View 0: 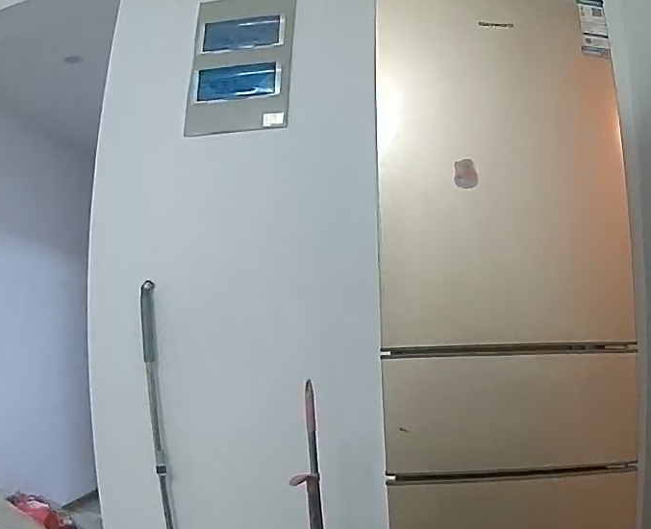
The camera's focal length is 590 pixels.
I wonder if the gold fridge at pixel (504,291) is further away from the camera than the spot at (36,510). No
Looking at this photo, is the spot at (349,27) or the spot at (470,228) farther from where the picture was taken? The spot at (349,27)
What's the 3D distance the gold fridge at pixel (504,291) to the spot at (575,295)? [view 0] 14.6 cm
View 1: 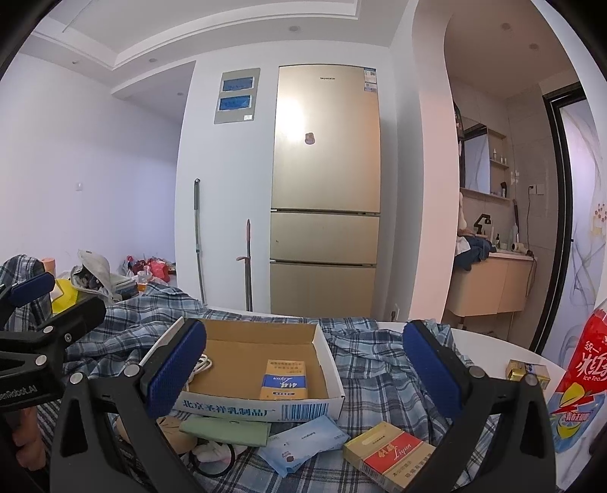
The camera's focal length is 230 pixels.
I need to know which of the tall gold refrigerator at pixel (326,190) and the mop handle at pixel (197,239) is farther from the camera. The mop handle
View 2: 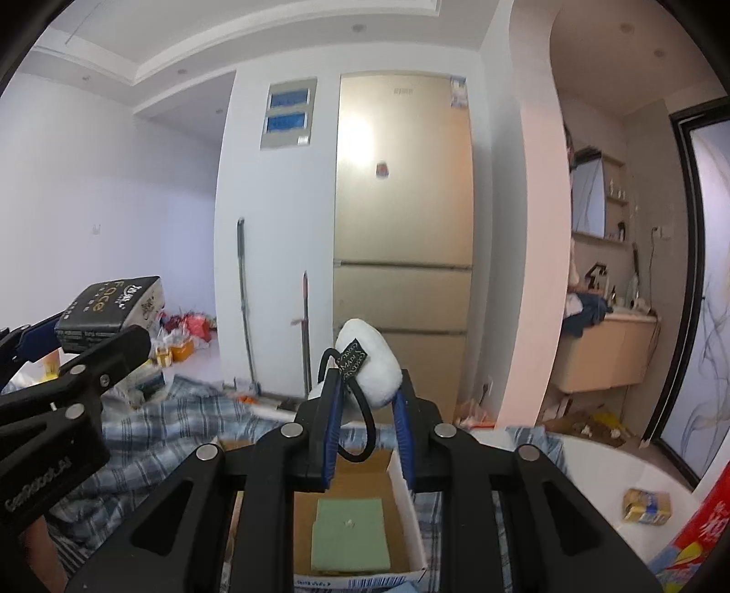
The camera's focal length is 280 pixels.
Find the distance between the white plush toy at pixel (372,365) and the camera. 11.0 cm
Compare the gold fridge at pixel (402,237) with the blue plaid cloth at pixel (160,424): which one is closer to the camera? The blue plaid cloth
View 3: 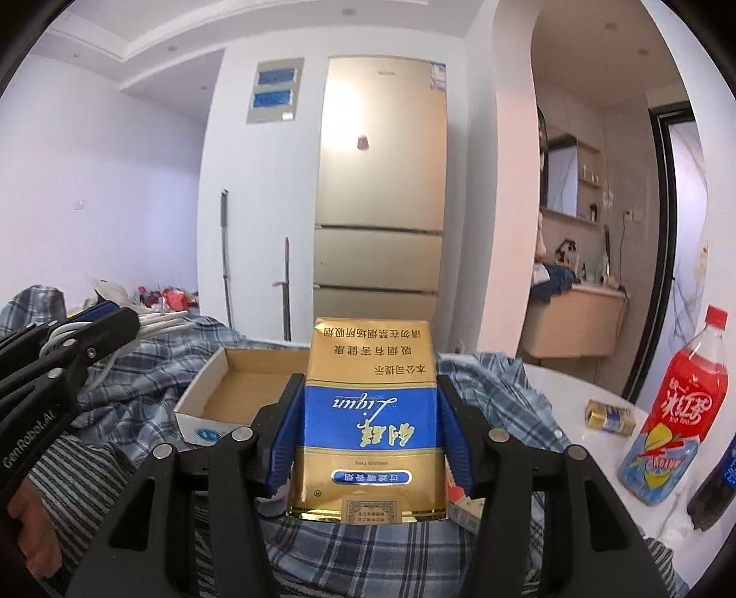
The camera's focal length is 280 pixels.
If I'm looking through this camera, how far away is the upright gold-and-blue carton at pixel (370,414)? 9.8 cm
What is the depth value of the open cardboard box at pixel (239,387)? 36.1 cm
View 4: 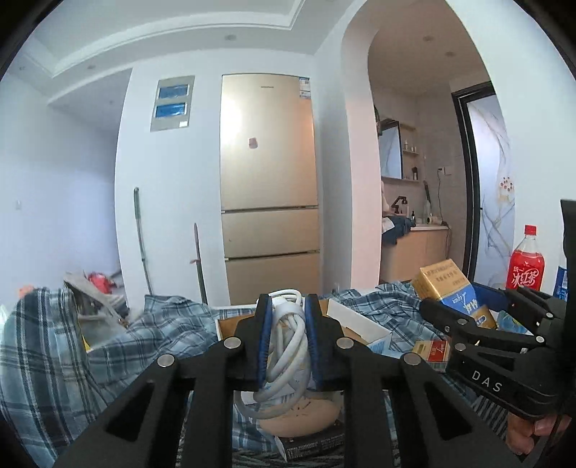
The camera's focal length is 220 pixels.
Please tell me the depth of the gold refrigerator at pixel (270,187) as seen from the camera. 112.4 cm
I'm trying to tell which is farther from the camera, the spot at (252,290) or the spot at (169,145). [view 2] The spot at (169,145)
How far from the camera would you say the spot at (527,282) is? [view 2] 102.7 cm
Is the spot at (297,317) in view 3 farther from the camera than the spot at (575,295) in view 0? Yes
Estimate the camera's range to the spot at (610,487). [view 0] 101.8 cm
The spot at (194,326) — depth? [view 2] 253.6 cm
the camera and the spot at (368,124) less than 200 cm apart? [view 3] Yes
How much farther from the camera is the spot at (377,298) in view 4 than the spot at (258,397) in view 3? 12.7 cm
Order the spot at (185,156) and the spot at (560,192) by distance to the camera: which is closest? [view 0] The spot at (560,192)
